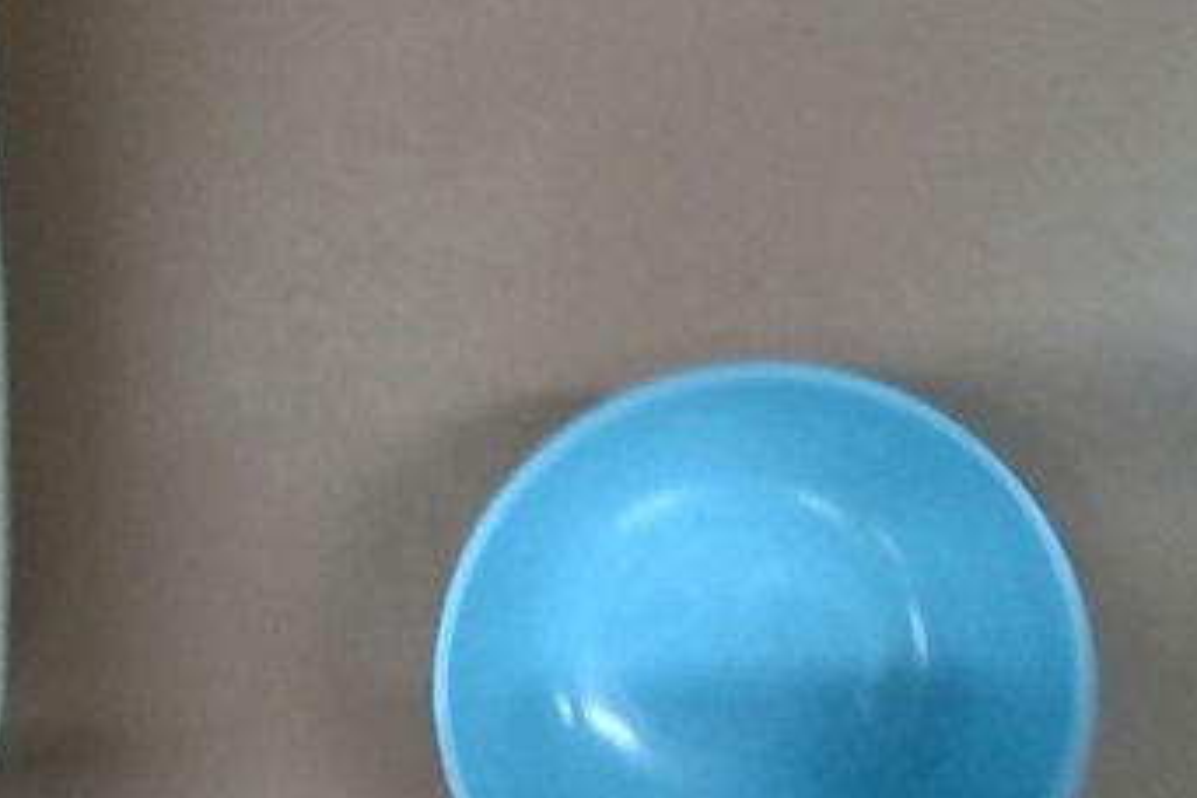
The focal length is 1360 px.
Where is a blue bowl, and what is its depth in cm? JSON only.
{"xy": [761, 666], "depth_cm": 31.5}
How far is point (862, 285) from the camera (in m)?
0.32
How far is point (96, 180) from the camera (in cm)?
32.6
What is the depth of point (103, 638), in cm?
33.5
